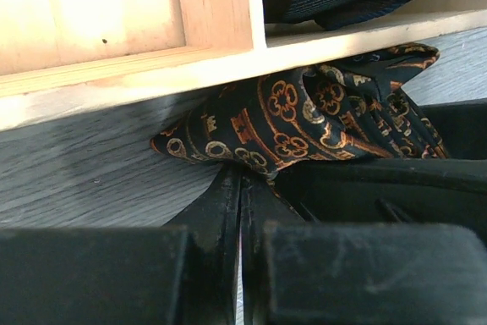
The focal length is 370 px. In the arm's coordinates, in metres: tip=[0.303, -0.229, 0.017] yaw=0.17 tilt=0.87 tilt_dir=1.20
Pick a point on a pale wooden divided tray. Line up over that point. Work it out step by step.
Pale wooden divided tray: at (59, 18)
Going straight down, the gripper lands at: (238, 169)
Error right in the image ≈ -0.063 m
Error up in the image ≈ 0.055 m
Image right, in the arm's axes = (cos(yaw), sin(yaw)) = (cos(0.17), sin(0.17)) = (0.986, 0.169)
Image up, in the arm's axes = (-sin(yaw), cos(yaw)) = (-0.169, 0.986)
Move = error right × image right + error up × image up = -0.063 × (0.986, 0.169) + 0.055 × (-0.169, 0.986) = (-0.071, 0.044) m
New position = tip + move = (0.303, -0.229) + (-0.071, 0.044) = (0.232, -0.185) m
Length of the move = √((-0.071)² + 0.044²) = 0.084 m
Lined up before moving (within 0.02 m)? 0.084 ≥ 0.02, so no
